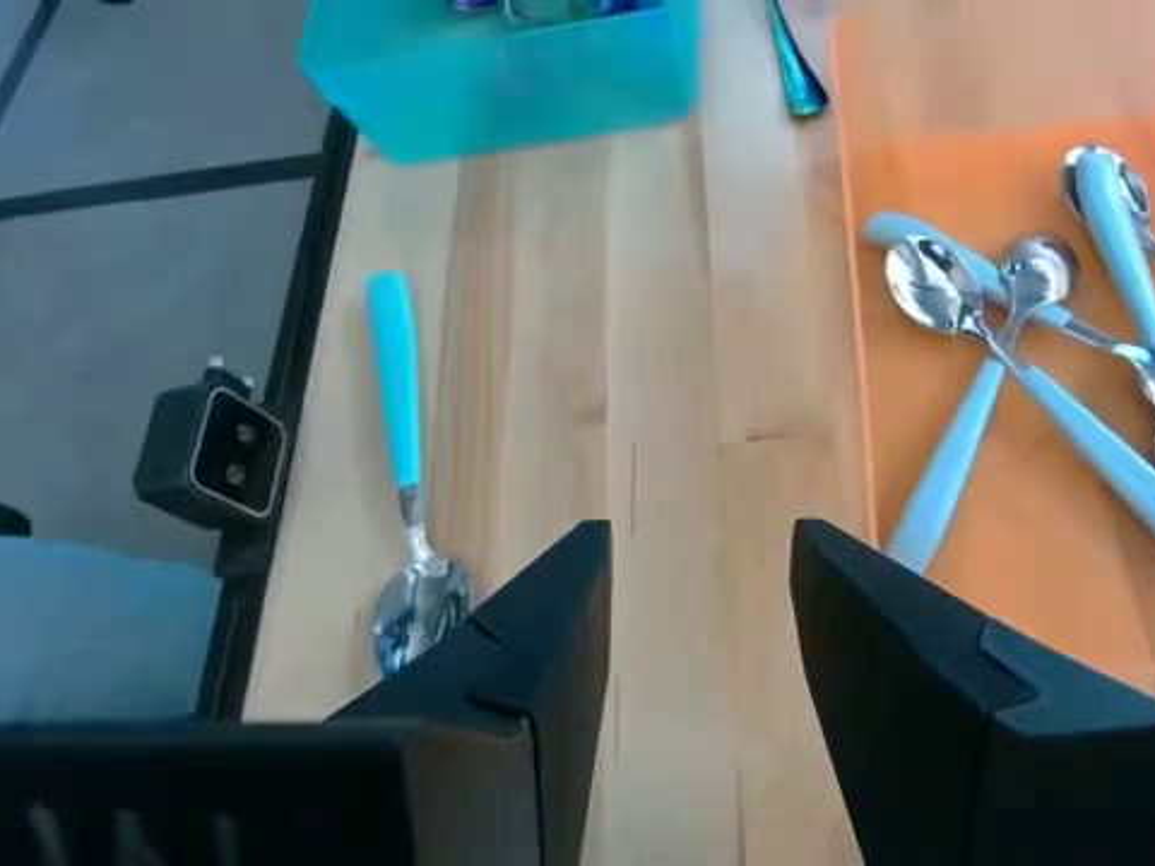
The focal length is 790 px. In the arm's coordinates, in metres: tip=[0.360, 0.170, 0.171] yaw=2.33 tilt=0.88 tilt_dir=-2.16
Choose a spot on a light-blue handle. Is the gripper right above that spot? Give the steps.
Light-blue handle: at (391, 311)
Where the gripper would land: (810, 730)
Gap right in the picture ≈ -0.169 m
Gap up in the picture ≈ 0.181 m
Picture right, in the arm's axes = (cos(yaw), sin(yaw)) = (cos(2.33), sin(2.33)) = (-0.688, 0.725)
Picture up, in the arm's axes = (-sin(yaw), cos(yaw)) = (-0.725, -0.688)
Move = gap right * picture right + gap up * picture up = -0.169 * (-0.688, 0.725) + 0.181 * (-0.725, -0.688) = (-0.015, -0.247) m
New position = tip + move = (0.360, 0.170) + (-0.015, -0.247) = (0.345, -0.077) m
Distance to move = sqrt((-0.015)^2 + (-0.247)^2) = 0.247 m
Lined up (within 0.02 m)? 0.247 >= 0.02, so no
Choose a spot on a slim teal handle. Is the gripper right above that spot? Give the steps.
Slim teal handle: at (942, 484)
Where the gripper would land: (810, 730)
Gap right in the picture ≈ 0.052 m
Gap up in the picture ≈ 0.078 m
Picture right, in the arm's axes = (cos(yaw), sin(yaw)) = (cos(2.33), sin(2.33)) = (-0.688, 0.725)
Picture up, in the arm's axes = (-sin(yaw), cos(yaw)) = (-0.725, -0.688)
Move = gap right * picture right + gap up * picture up = 0.052 * (-0.688, 0.725) + 0.078 * (-0.725, -0.688) = (-0.092, -0.016) m
New position = tip + move = (0.360, 0.170) + (-0.092, -0.016) = (0.268, 0.154) m
Distance to move = sqrt((-0.092)^2 + (-0.016)^2) = 0.093 m
Lined up (within 0.02 m)? 0.093 >= 0.02, so no
